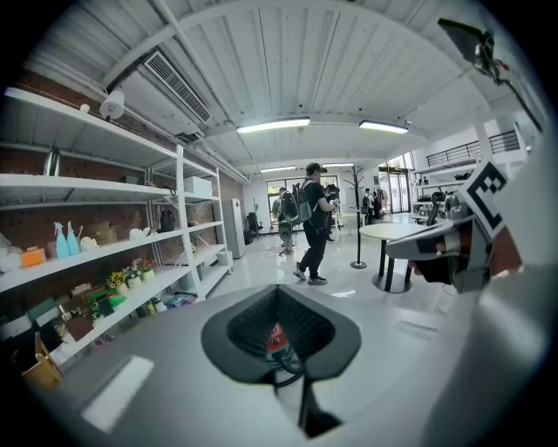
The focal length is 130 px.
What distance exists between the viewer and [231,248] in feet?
10.12

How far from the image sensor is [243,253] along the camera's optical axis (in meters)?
3.42

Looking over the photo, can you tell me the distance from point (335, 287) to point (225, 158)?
4249 mm

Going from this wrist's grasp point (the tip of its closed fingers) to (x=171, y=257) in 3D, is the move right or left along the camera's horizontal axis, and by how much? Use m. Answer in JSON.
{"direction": "left", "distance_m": 1.562}

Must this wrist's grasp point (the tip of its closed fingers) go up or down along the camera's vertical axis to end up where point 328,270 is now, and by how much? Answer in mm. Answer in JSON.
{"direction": "down", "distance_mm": 724}

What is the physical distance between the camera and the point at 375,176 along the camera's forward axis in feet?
15.64

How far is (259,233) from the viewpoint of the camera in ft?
18.62

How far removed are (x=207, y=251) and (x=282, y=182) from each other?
414.5 cm

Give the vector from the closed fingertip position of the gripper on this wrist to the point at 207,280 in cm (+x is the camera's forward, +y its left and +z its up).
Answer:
(163.1, 104.9, -78.2)

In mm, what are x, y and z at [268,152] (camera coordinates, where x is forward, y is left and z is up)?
(3622, 275, 2135)

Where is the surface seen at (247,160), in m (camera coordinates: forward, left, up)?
(3.958, 1.001, 2.072)

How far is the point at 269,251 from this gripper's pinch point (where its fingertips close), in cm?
347.3

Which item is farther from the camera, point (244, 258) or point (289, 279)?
point (244, 258)

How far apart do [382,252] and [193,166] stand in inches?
110.36

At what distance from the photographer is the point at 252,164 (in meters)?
3.98

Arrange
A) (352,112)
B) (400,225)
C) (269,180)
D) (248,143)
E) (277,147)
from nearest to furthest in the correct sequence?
1. (400,225)
2. (352,112)
3. (248,143)
4. (277,147)
5. (269,180)

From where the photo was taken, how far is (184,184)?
5.051 ft

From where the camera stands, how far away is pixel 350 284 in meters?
1.59

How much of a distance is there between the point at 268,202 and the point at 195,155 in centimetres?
332.7

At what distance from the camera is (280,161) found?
4.00 m

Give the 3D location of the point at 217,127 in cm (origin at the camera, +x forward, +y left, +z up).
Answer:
(201.8, 113.1, 180.1)

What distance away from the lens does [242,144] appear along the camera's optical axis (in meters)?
2.97

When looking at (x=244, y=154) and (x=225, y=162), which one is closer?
(x=225, y=162)

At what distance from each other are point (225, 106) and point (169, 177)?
1347 mm

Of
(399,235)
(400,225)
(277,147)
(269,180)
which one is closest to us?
(399,235)

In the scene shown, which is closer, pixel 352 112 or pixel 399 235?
pixel 399 235

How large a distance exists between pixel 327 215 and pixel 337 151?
11.315 feet
